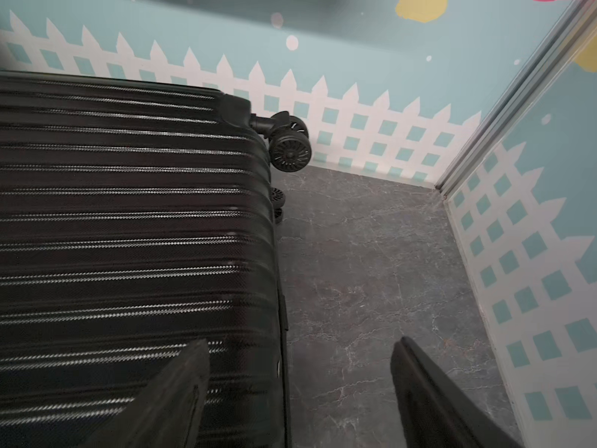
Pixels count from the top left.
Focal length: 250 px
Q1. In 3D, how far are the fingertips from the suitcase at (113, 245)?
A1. 0.141 metres.

